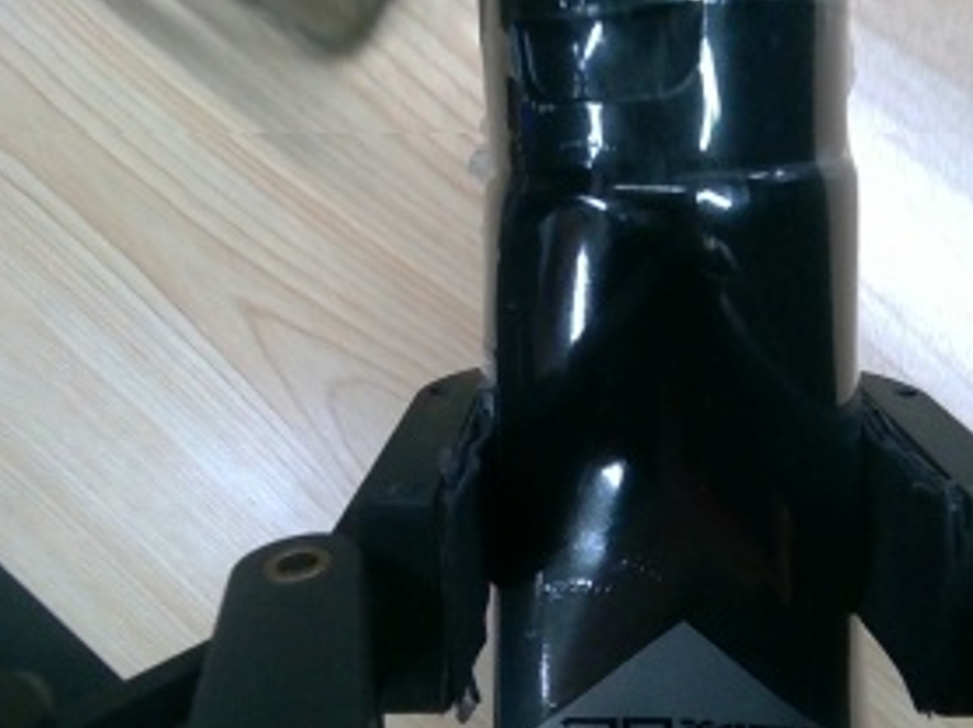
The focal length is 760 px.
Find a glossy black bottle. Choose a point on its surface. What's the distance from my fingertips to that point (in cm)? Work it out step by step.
Where the fingertips would meet: pixel (661, 428), depth ≈ 11.2 cm
Glossy black bottle: pixel (677, 568), depth ≈ 7.8 cm
Forward = object depth − fingertip depth = 7.8 − 11.2 = -3.4 cm
Right of the fingertips ≈ -0.1 cm
Down from the fingertips ≈ 1.2 cm
Straight-line distance = √(forward² + right² + down²) = √((-3.4)² + (-0.1)² + 1.2²) = 3.6 cm
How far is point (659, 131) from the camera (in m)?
0.074
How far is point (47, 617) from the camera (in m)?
0.201
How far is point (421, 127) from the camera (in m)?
0.177
